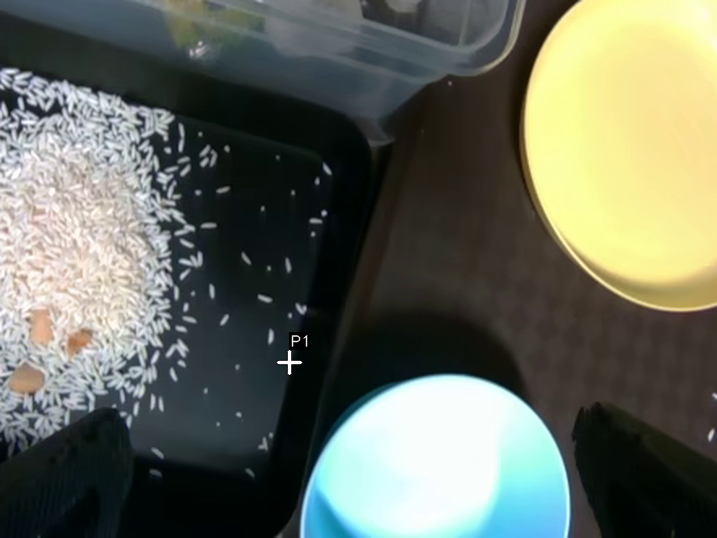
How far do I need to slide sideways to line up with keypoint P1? It comes to 1.1 inches left.
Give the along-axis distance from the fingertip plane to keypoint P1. That'd be 5.2 inches.
